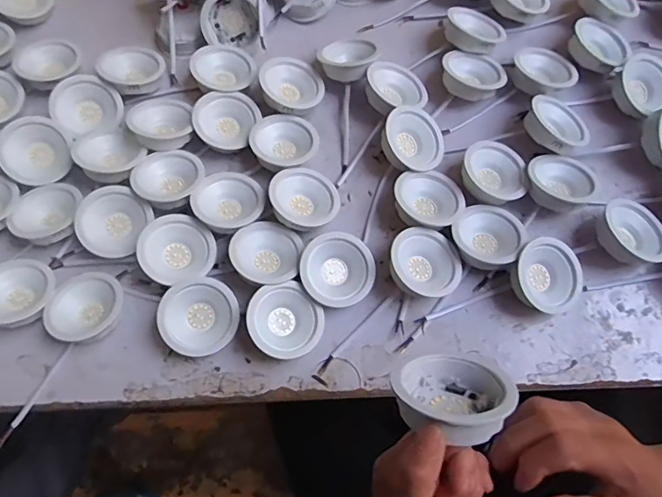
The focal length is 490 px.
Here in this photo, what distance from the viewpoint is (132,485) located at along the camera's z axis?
1167mm

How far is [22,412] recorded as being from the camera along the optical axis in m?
0.47

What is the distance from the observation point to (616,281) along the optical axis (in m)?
0.51

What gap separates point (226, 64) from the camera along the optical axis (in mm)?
574

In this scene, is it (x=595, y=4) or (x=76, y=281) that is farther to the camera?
(x=595, y=4)

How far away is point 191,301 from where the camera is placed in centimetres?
47.9

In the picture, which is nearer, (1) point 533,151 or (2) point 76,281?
(2) point 76,281

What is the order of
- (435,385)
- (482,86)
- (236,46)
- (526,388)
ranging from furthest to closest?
1. (236,46)
2. (482,86)
3. (526,388)
4. (435,385)

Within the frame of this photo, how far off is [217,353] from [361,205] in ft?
0.70

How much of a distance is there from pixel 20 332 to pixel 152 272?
0.15m

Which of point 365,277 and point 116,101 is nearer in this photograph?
point 365,277

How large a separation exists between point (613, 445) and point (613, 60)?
437mm

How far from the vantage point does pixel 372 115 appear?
0.56 metres

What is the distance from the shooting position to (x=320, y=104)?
57.5 centimetres

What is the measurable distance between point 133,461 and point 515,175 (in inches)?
43.34

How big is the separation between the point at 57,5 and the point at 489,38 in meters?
0.54

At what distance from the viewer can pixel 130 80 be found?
576 mm

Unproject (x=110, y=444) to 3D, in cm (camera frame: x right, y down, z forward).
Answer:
(-52.1, 46.2, 118.0)

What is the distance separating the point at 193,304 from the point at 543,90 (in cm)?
43.6

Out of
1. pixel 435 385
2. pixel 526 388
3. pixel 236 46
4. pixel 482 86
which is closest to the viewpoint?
pixel 435 385

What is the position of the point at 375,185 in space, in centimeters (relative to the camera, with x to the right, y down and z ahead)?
(4.9, -6.8, 53.8)

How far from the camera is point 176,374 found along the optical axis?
1.579 feet

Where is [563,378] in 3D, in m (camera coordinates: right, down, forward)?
(0.225, 0.126, 0.475)
